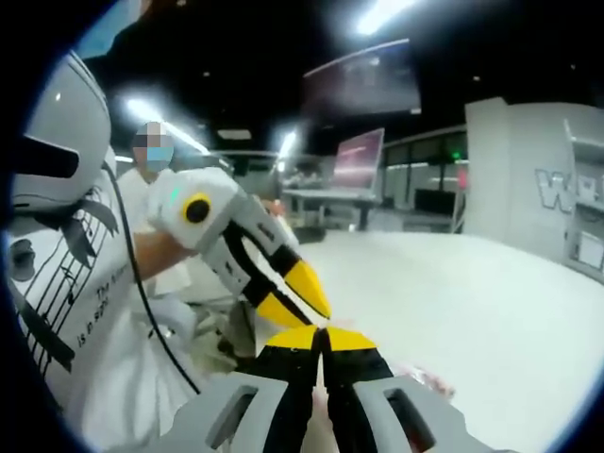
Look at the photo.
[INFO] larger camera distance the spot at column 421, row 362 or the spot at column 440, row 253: The spot at column 440, row 253
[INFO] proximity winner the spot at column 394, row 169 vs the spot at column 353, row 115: The spot at column 353, row 115
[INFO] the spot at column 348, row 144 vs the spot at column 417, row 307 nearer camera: The spot at column 417, row 307
